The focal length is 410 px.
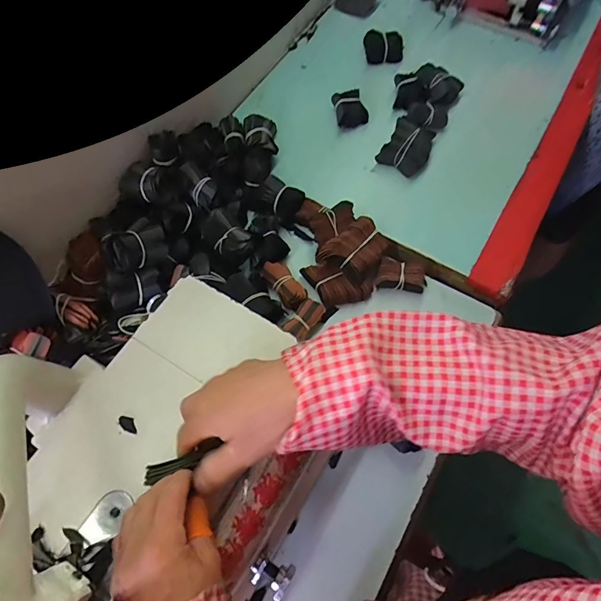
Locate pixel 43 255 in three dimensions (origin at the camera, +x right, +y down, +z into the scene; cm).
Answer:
(-34.4, -6.0, 54.9)

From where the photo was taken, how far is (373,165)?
66.7 cm

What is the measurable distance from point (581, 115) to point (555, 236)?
420mm

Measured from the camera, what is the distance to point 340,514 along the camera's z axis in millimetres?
501

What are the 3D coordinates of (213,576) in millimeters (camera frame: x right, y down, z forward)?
(-61, 193, 287)

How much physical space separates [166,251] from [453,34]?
2.242 ft

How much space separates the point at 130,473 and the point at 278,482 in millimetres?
137

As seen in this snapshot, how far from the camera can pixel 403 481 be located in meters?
0.49

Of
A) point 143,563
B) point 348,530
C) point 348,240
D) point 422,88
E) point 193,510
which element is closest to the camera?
point 143,563

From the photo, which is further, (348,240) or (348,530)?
(348,240)

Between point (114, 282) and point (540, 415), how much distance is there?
485mm

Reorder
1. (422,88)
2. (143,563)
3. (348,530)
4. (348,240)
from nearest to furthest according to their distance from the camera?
(143,563), (348,530), (348,240), (422,88)

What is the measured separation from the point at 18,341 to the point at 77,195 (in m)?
0.21

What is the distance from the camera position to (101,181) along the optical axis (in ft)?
1.91

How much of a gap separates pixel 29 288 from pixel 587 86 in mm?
907

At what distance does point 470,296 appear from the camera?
596mm

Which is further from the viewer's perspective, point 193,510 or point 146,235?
point 146,235

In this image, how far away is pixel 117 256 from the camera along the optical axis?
511mm

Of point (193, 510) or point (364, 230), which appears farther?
point (364, 230)

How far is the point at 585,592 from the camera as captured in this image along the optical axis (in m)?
0.21

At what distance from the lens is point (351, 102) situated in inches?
26.68

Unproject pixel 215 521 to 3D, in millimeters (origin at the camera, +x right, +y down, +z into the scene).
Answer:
(-74, 193, 357)

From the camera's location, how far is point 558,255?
1.10 metres
